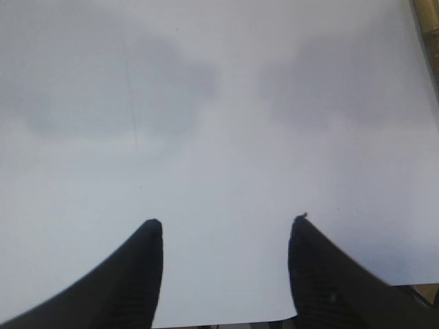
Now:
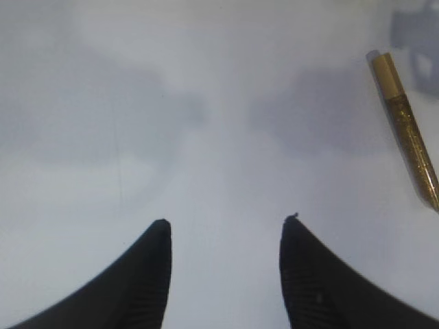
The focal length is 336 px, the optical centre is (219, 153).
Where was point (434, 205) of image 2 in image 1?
out of view
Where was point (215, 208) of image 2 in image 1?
[232, 153]
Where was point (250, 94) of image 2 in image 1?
[272, 27]
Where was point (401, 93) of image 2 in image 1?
out of view
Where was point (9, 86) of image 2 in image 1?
[12, 20]
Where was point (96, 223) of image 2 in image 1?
[110, 168]
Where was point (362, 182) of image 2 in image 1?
[391, 126]
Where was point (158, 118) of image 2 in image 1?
[171, 55]
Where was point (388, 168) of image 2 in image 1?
[421, 110]
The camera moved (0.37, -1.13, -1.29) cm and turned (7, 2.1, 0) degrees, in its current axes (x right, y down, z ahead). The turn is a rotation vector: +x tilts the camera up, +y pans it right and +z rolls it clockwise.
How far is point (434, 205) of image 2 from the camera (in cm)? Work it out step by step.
In image 1: out of view, so can't triangulate
Depth ≈ 25.1 cm
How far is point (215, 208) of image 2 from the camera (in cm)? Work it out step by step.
In image 1: (232, 153)
Lens distortion: small
With the camera's turn undone = (232, 153) rotated by (-7, -2.1, 0) degrees = (220, 194)
Disparity in y = 194 − 208 = -14 px
Pixels from centre = 194 − 153 = 41 px
Depth = (focal length × move down − pixels from centre × move ahead) / disparity = (336 × (-1.13) − 41 × (-1.29)) / (-14) = (-379.68 − (-52.89)) / (-14) = -326.79 / (-14) = 23.3 cm
